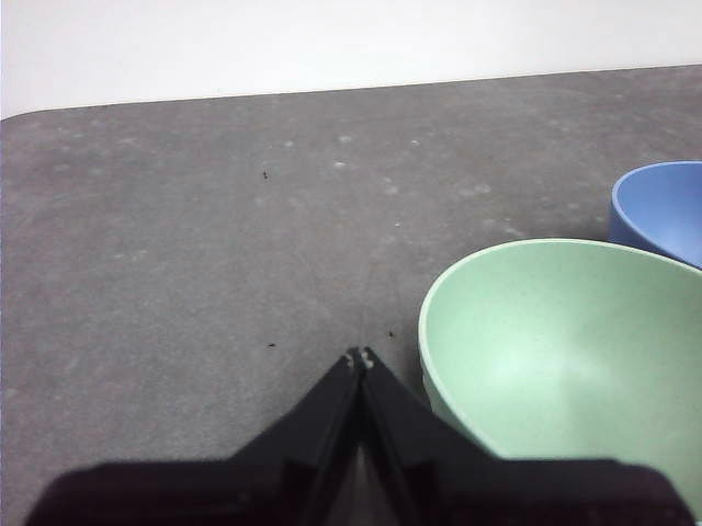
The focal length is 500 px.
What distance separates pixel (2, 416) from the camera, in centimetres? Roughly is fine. ~27 centimetres
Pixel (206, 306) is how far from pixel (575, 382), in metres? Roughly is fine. ~0.23 metres
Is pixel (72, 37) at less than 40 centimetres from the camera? no
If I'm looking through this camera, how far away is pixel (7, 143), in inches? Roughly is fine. ~24 inches
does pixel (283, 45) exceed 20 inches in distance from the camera yes
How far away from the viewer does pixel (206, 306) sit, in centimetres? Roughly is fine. ~34 centimetres
